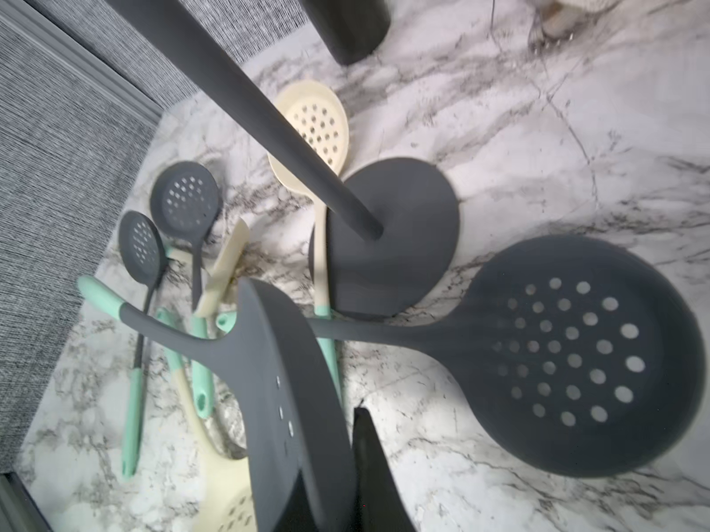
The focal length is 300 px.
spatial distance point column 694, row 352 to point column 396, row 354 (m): 0.144
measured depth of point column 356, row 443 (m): 0.078
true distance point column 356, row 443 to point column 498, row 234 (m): 0.175
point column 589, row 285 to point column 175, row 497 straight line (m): 0.372
